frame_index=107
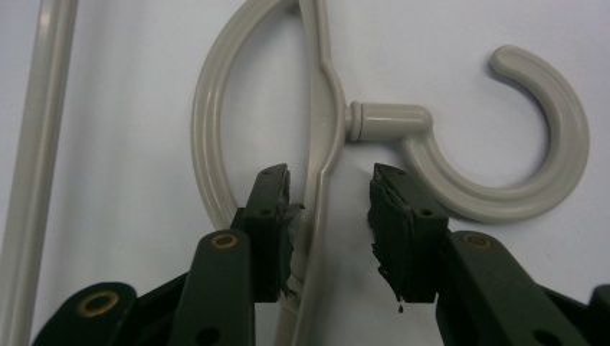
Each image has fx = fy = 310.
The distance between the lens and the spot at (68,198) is 11.8 centimeters.
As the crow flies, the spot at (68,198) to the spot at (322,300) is 10.2 centimeters.
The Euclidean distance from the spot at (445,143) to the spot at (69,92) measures 14.7 centimeters.
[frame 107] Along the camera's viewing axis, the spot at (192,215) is 11.4 centimeters out.
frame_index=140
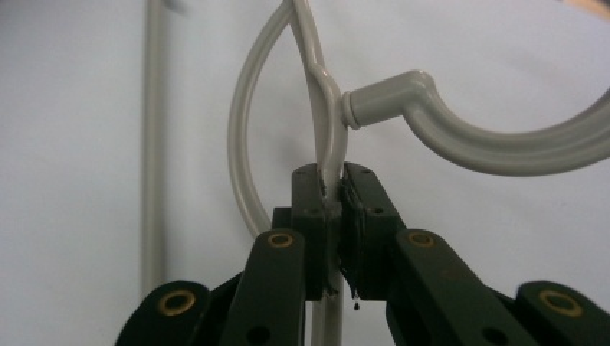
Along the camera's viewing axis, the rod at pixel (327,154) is 10.2 centimeters out.
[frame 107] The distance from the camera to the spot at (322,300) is 10.6 centimeters.
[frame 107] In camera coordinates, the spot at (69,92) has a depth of 12.4 centimeters.
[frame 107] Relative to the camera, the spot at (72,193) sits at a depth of 11.8 centimeters.
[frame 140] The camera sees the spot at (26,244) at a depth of 15.2 centimeters.
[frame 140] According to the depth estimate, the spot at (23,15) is 18.7 centimeters from the camera.
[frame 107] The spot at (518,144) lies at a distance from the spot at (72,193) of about 16.5 centimeters.
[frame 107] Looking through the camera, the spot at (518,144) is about 11.0 centimeters away.
